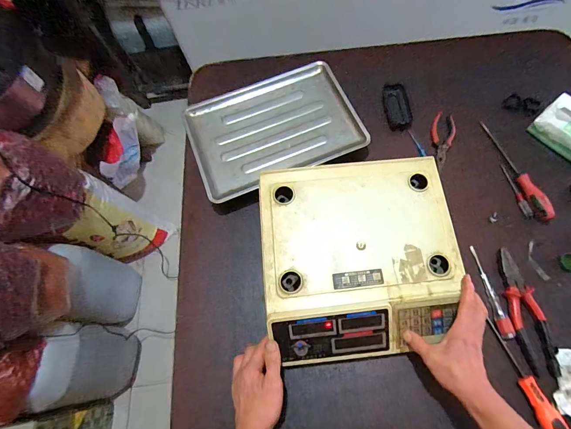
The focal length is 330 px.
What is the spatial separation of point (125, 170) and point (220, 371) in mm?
1286

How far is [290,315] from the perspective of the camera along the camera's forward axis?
50.3 cm

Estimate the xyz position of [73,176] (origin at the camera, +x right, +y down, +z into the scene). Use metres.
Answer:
(-0.630, -0.113, 1.064)

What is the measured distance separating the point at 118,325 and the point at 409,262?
3.898ft

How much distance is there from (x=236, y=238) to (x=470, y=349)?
1.440ft

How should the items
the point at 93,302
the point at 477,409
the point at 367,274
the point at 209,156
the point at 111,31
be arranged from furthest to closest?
the point at 111,31, the point at 93,302, the point at 209,156, the point at 367,274, the point at 477,409

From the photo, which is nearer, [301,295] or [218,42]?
[301,295]

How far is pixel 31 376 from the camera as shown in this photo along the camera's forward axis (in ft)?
2.962

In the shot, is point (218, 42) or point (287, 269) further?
point (218, 42)

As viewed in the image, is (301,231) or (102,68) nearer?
(301,231)

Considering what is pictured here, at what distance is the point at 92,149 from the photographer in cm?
129.1

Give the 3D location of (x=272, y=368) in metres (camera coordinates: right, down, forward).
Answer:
(-0.017, 0.226, 0.484)

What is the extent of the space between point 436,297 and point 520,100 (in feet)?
1.666

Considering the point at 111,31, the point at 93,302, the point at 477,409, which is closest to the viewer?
the point at 477,409

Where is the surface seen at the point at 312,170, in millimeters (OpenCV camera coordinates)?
(52, -78, 583)

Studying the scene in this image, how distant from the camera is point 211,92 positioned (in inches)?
34.09

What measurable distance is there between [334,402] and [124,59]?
6.140ft

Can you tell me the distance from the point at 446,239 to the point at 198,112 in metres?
0.575

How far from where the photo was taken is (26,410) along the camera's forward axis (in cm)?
89.6

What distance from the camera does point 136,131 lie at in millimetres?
1565

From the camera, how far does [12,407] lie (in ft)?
2.910

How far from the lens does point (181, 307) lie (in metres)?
0.612

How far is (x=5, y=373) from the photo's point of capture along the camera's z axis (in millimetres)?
875
